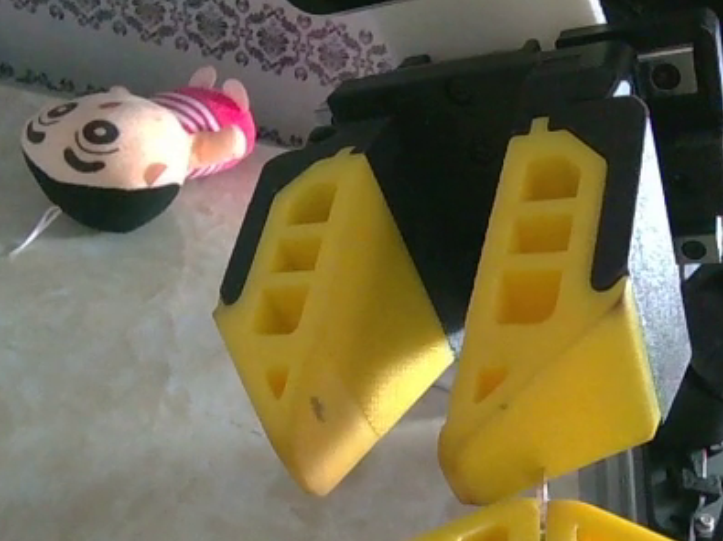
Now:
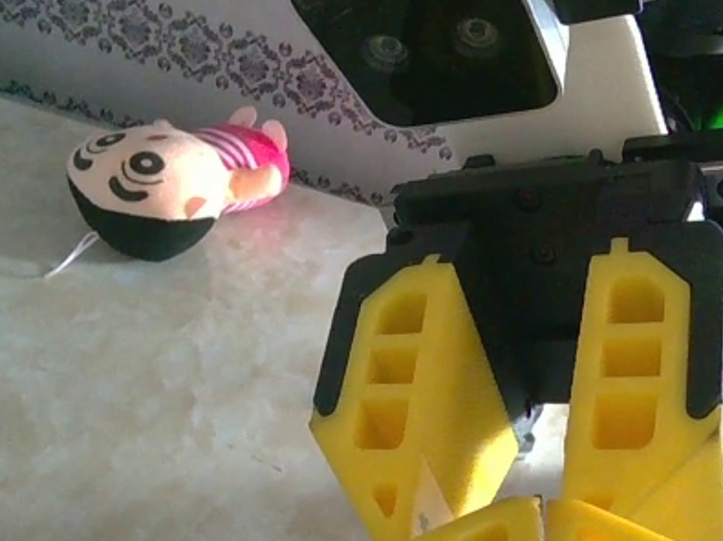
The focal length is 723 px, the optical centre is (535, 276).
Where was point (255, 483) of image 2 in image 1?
[234, 448]
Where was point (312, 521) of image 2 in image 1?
[293, 483]
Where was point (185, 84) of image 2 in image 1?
[144, 48]
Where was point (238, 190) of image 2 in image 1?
[202, 155]
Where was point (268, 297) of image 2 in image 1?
hidden
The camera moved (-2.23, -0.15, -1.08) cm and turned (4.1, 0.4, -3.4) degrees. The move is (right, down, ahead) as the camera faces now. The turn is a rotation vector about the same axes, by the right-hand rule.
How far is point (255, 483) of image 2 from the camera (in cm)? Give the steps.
In image 1: (234, 448)
Lens distortion: small
Without the rotation = (234, 448) rotated by (-4.1, -0.4, 3.4) degrees = (211, 485)
Disparity in x = 211 - 255 = -44 px
Pixels from centre = 211 - 535 = -324 px
Depth = (focal length * move right - pixels from centre * move ahead) / disparity = (723 * (-2.23) - (-324) * (-1.08)) / (-44) = (-1612.29 - 349.92) / (-44) = -1962.21 / (-44) = 44.6 cm
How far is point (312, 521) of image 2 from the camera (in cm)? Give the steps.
In image 1: (293, 483)
Lens distortion: small
Without the rotation = (293, 483) rotated by (-4.1, -0.4, 3.4) degrees = (268, 525)
Disparity in x = 268 - 312 = -44 px
Pixels from centre = 268 - 535 = -267 px
Depth = (focal length * move right - pixels from centre * move ahead) / disparity = (723 * (-2.23) - (-267) * (-1.08)) / (-44) = (-1612.29 - 288.36) / (-44) = -1900.65 / (-44) = 43.2 cm
